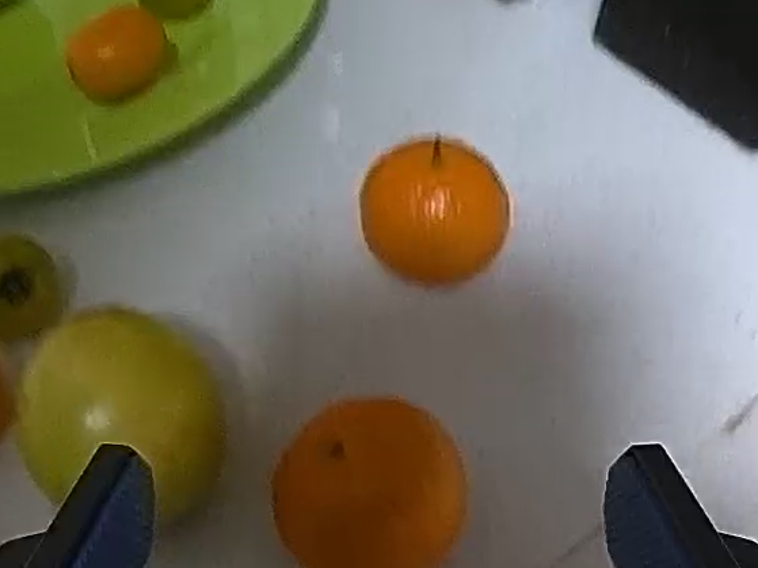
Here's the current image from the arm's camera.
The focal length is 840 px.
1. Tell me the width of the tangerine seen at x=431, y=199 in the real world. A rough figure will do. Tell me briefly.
Roughly 4 cm.
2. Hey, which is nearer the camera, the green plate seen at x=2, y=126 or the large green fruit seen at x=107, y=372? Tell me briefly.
The large green fruit, it seems.
